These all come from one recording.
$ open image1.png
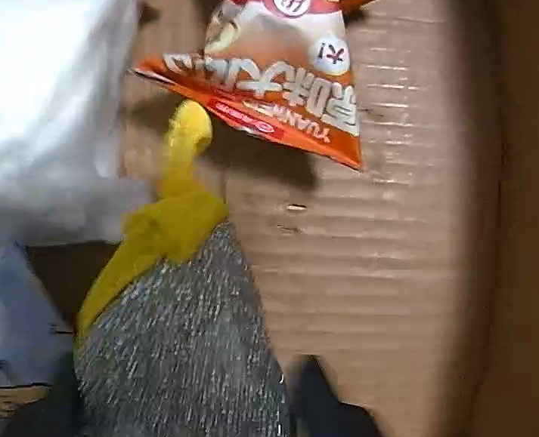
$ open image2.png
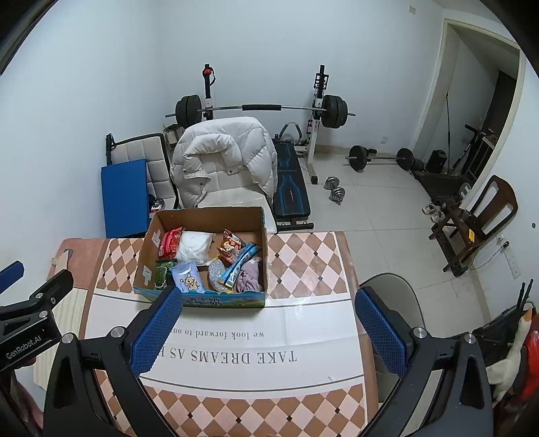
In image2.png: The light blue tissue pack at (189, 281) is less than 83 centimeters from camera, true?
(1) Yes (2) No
(1)
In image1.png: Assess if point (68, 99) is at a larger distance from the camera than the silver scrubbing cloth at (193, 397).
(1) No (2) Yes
(2)
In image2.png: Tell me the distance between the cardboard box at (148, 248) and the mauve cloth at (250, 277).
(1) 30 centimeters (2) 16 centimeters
(1)
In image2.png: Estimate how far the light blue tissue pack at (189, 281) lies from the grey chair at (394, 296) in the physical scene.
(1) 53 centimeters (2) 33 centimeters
(1)
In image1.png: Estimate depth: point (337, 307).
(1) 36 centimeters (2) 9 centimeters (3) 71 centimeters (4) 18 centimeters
(4)
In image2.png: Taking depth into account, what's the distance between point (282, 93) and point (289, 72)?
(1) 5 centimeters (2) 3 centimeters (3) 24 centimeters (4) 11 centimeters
(3)
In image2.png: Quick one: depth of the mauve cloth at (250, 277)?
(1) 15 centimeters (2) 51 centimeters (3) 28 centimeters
(2)
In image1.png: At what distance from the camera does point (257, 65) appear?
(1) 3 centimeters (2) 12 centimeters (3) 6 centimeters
(2)
